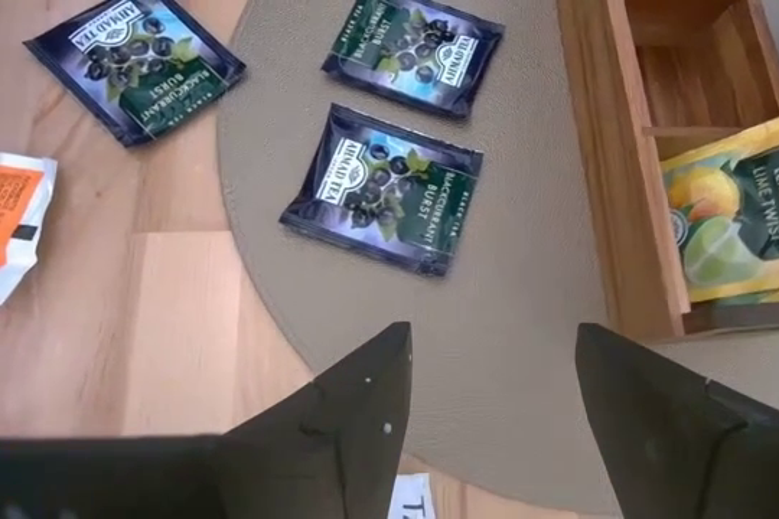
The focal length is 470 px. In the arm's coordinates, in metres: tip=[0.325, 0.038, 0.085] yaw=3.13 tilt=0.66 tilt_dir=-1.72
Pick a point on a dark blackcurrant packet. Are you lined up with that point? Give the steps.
Dark blackcurrant packet: pixel (131, 55)
Spot straight below the gripper: (458, 368)
Offset right in the image ≈ -0.154 m
Offset up in the image ≈ 0.138 m
Image right, in the arm's axes = (cos(yaw), sin(yaw)) = (cos(3.13), sin(3.13)) = (-1.000, 0.012)
Image up, in the arm's axes = (-sin(yaw), cos(yaw)) = (-0.012, -1.000)
Move = offset right * image right + offset up * image up = -0.154 * (-1.000, 0.012) + 0.138 * (-0.012, -1.000) = (0.152, -0.140) m
Goal = tip + move = (0.325, 0.038) + (0.152, -0.140) = (0.477, -0.102) m
Distance to move = sqrt(0.152^2 + (-0.140)^2) = 0.207 m
Lined up (within 0.02 m)? 0.207 >= 0.02, so no
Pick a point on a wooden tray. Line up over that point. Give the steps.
Wooden tray: pixel (677, 80)
Spot straight below the gripper: (458, 368)
Offset right in the image ≈ 0.115 m
Offset up in the image ≈ 0.151 m
Image right, in the arm's axes = (cos(yaw), sin(yaw)) = (cos(3.13), sin(3.13)) = (-1.000, 0.012)
Image up, in the arm's axes = (-sin(yaw), cos(yaw)) = (-0.012, -1.000)
Move = offset right * image right + offset up * image up = 0.115 * (-1.000, 0.012) + 0.151 * (-0.012, -1.000) = (-0.117, -0.150) m
Goal = tip + move = (0.325, 0.038) + (-0.117, -0.150) = (0.208, -0.112) m
Distance to move = sqrt((-0.117)^2 + (-0.150)^2) = 0.190 m
Lined up to begin with (within 0.02 m)? 0.190 >= 0.02, so no
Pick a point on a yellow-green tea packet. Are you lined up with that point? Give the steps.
Yellow-green tea packet: pixel (756, 240)
Spot straight below the gripper: (458, 368)
Offset right in the image ≈ 0.107 m
Offset up in the image ≈ 0.045 m
Image right, in the arm's axes = (cos(yaw), sin(yaw)) = (cos(3.13), sin(3.13)) = (-1.000, 0.012)
Image up, in the arm's axes = (-sin(yaw), cos(yaw)) = (-0.012, -1.000)
Move = offset right * image right + offset up * image up = 0.107 * (-1.000, 0.012) + 0.045 * (-0.012, -1.000) = (-0.108, -0.044) m
Goal = tip + move = (0.325, 0.038) + (-0.108, -0.044) = (0.217, -0.006) m
Distance to move = sqrt((-0.108)^2 + (-0.044)^2) = 0.117 m
Lined up (within 0.02 m)? 0.117 >= 0.02, so no
